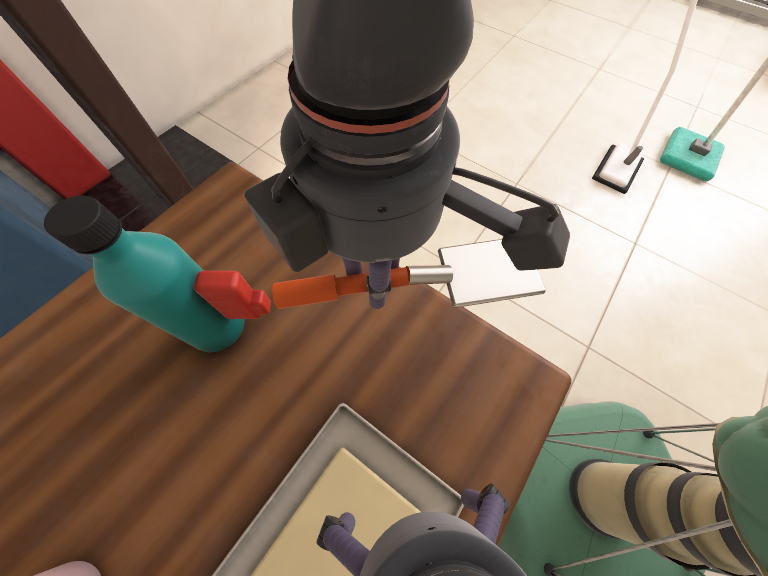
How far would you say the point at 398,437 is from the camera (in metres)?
0.361

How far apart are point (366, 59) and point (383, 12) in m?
0.011

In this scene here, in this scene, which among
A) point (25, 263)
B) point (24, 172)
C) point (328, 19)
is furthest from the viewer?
point (24, 172)

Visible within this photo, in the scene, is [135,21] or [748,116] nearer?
[135,21]

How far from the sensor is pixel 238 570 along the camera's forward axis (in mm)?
306

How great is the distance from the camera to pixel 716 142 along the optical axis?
167.4 cm

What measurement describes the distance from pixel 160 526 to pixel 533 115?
2177 millimetres

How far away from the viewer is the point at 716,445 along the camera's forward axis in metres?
0.417

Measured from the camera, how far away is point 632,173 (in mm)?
1582

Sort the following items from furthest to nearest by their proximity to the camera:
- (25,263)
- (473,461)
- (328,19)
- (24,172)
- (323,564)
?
(24,172)
(25,263)
(473,461)
(323,564)
(328,19)

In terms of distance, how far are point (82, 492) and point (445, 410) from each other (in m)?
0.384

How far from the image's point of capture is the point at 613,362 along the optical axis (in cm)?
122.1

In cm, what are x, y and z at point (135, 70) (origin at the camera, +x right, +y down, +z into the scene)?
(-109.6, -96.0, 144.9)

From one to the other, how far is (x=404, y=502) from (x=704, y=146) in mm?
2212

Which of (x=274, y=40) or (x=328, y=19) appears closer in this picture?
(x=328, y=19)

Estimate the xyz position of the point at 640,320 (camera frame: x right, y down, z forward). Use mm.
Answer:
(1013, 128, 1297)

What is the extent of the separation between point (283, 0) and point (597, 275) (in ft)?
7.134

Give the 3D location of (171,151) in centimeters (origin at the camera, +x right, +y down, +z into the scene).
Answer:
(-105.6, -67.8, 163.2)

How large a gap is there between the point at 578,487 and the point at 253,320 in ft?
3.008

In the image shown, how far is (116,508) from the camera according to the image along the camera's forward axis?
0.327 meters

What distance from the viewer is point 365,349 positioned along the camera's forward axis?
0.403 m

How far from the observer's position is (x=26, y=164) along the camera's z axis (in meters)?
1.285
